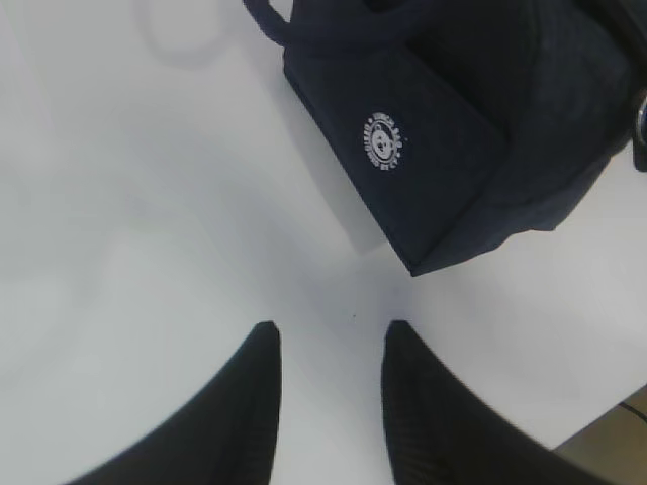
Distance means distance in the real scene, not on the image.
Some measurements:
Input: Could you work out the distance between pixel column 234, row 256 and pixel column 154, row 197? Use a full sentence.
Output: Pixel column 234, row 256 and pixel column 154, row 197 sit about 73 millimeters from each other.
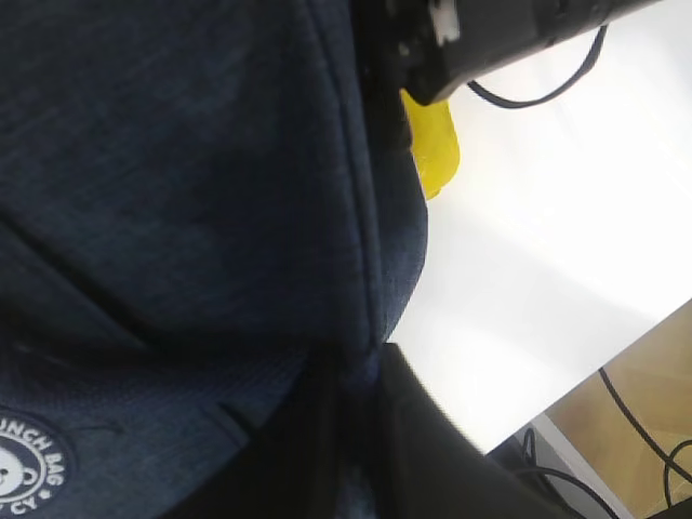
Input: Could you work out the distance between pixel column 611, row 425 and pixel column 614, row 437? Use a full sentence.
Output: Pixel column 611, row 425 and pixel column 614, row 437 sit about 43 millimeters from each other.
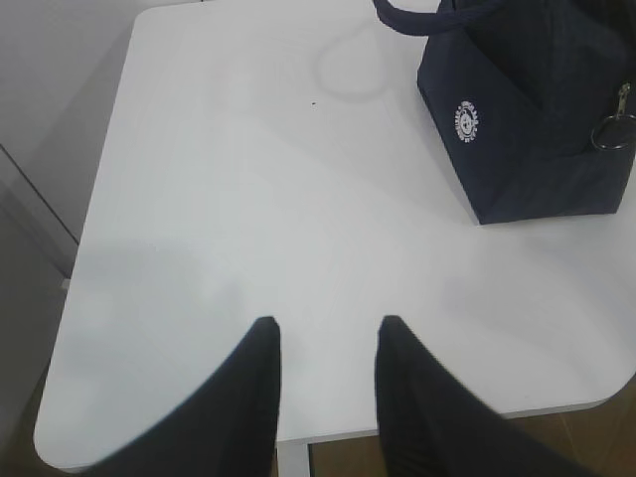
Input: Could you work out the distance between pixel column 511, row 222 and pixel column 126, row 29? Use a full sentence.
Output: Pixel column 511, row 222 and pixel column 126, row 29 sit about 452 millimeters from each other.
